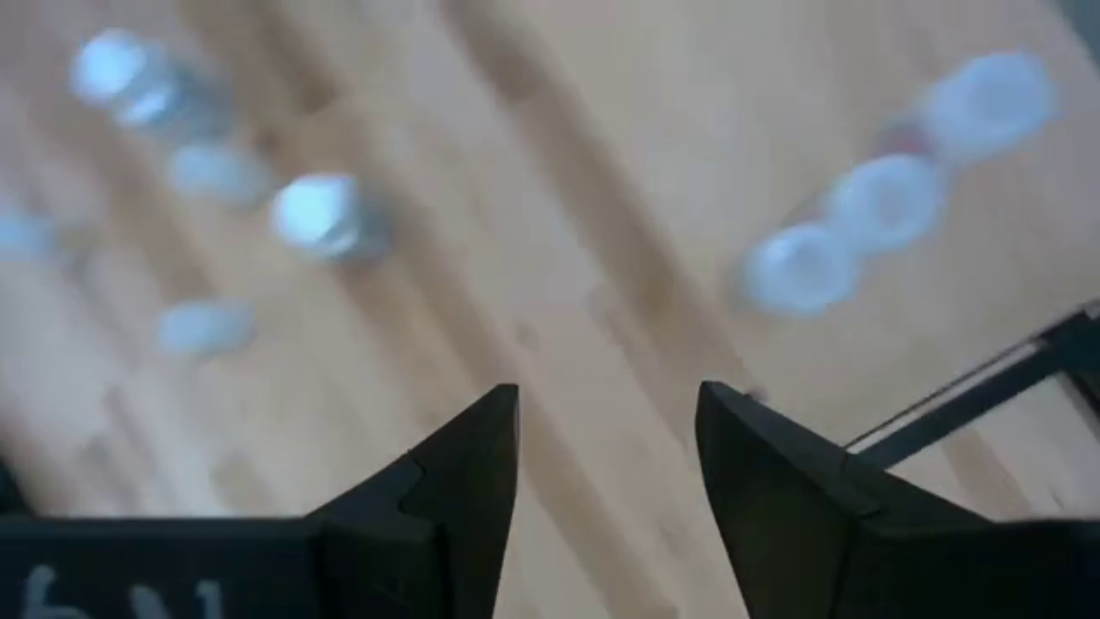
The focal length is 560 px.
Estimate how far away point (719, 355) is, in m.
0.396
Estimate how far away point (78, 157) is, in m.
0.445
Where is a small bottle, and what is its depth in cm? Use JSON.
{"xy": [327, 220], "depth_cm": 34.1}
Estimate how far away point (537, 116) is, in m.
0.407
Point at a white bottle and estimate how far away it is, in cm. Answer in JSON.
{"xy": [887, 200], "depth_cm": 38.3}
